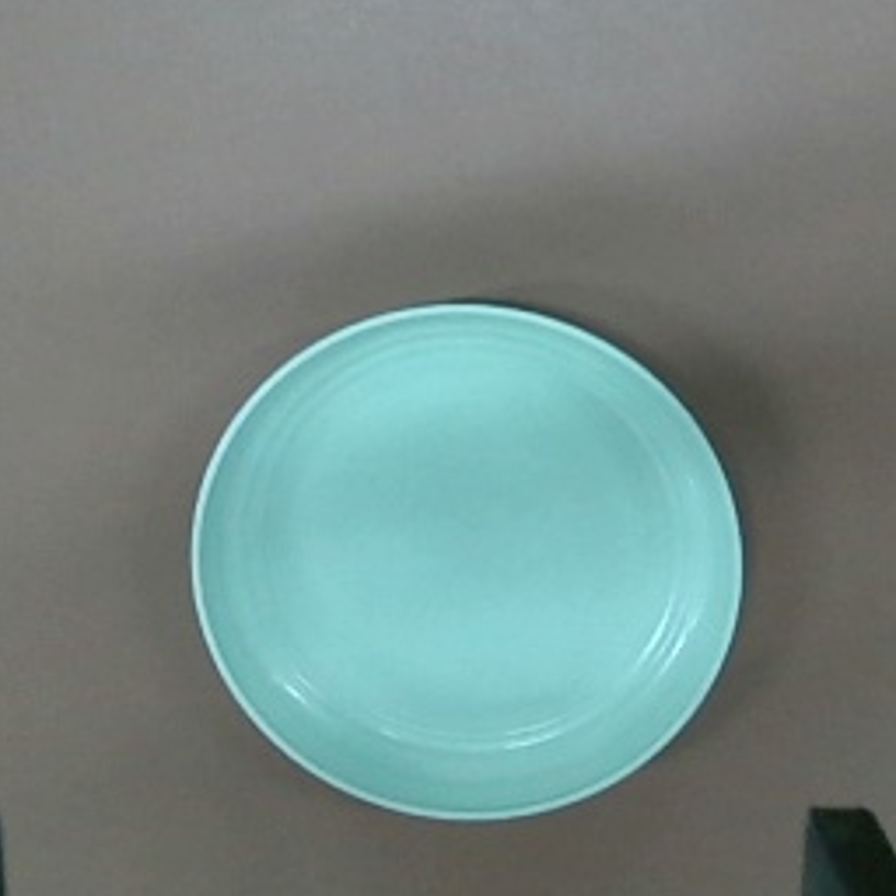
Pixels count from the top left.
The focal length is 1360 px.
Question: Would the green plate at (470, 523) make it through a 20 inches-wide passage? True or false?
Answer: true

Question: Tell me how far into the scene the green plate at (470, 523) sits, measured from the camera. Measure in inches. A rough figure will do.
Answer: 20 inches

